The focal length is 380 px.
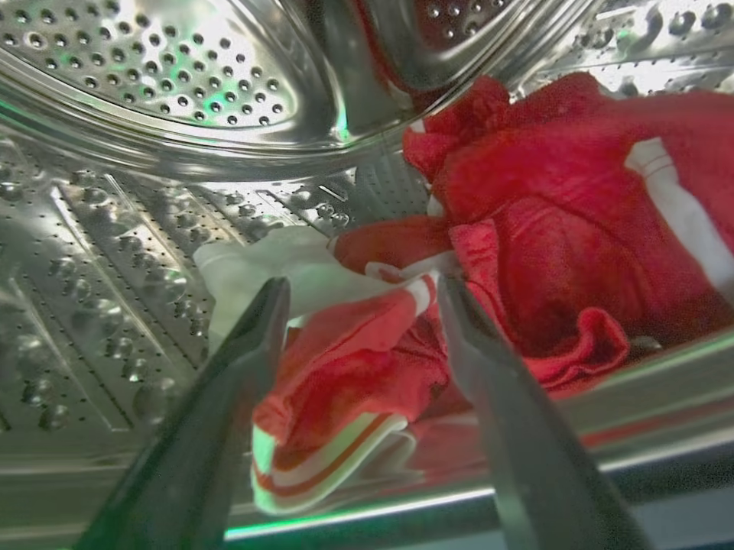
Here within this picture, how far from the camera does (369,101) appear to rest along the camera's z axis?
1.081 feet

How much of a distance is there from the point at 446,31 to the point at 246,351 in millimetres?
308

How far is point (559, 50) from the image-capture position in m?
0.285

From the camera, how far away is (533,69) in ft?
0.976

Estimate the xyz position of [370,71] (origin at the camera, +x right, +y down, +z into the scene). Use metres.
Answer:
(0.003, -0.172, 0.308)

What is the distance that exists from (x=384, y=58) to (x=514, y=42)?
0.108 m

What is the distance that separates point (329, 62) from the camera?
29.9cm

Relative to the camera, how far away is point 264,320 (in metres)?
0.088

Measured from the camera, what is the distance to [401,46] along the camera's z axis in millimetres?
293

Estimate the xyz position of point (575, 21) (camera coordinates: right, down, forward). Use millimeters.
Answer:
(159, -195, 271)

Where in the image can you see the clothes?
(573,230)

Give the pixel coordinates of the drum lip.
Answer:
(687, 367)

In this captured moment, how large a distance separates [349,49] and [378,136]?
7.9cm

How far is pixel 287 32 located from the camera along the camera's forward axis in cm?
27.8

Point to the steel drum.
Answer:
(77, 230)

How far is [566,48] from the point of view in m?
0.281

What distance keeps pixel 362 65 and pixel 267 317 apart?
0.283m
